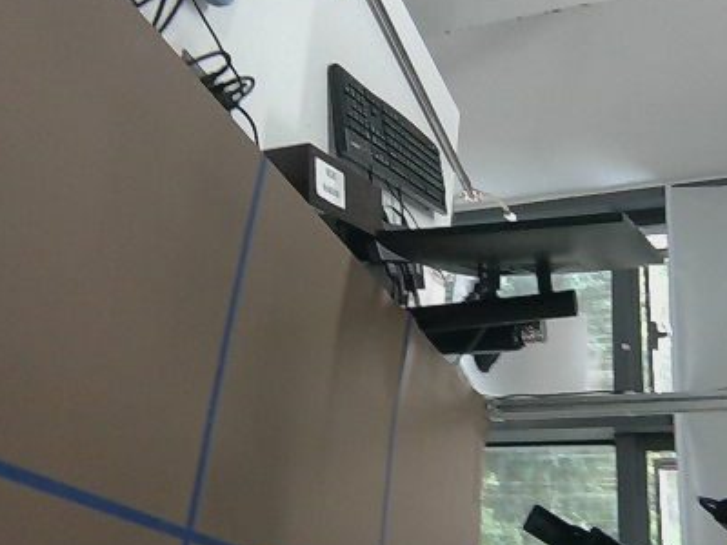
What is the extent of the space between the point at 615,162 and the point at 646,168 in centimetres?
11.9

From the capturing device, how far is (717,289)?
9.275ft

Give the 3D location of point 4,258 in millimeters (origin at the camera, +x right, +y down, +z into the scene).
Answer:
(-245, -9, 599)

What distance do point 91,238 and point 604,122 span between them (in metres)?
2.365

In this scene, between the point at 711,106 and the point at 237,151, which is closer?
the point at 237,151

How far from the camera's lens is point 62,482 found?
624 mm

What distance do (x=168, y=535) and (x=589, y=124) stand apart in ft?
7.773

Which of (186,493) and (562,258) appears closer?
(186,493)

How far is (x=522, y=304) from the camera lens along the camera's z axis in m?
1.262

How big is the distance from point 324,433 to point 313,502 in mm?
81

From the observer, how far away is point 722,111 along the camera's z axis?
264.3cm

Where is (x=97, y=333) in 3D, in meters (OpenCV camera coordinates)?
(-0.206, 0.048, 0.672)

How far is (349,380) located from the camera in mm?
1054

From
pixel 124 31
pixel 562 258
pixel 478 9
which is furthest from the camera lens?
pixel 478 9

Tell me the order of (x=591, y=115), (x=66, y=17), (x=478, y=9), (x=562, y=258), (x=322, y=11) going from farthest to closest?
1. (x=591, y=115)
2. (x=478, y=9)
3. (x=322, y=11)
4. (x=562, y=258)
5. (x=66, y=17)

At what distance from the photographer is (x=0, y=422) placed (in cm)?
58.3

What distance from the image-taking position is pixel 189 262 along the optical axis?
31.03 inches

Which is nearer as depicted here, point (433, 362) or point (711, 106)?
point (433, 362)

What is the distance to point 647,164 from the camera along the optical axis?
2949 mm

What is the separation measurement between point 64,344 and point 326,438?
0.413 metres

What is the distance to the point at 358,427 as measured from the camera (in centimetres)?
106.6

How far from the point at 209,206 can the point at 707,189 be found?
258.8 centimetres

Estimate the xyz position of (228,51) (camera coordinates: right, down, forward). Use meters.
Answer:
(-0.163, -0.267, 1.053)
